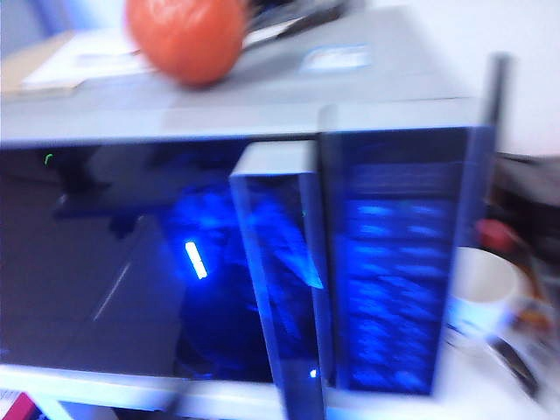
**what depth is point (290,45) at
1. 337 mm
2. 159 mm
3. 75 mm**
1. 337 mm

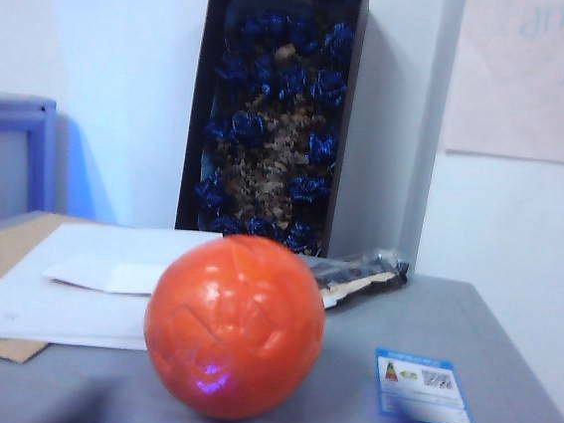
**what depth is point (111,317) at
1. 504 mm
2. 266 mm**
2. 266 mm

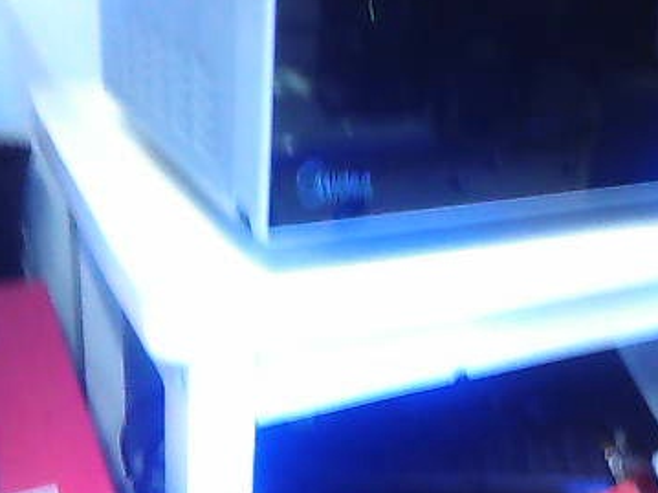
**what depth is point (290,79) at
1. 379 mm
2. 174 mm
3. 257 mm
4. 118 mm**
1. 379 mm

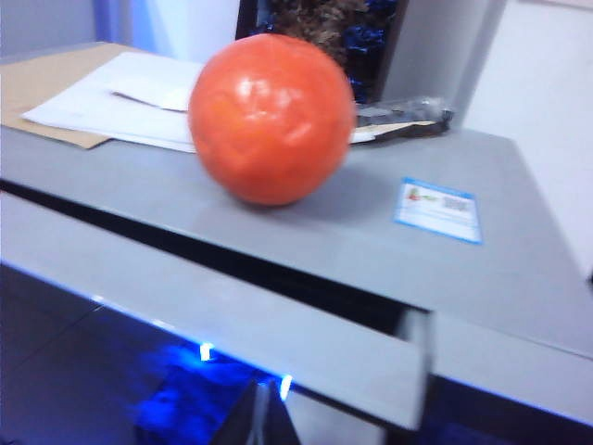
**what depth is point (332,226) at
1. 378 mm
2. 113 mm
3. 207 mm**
3. 207 mm

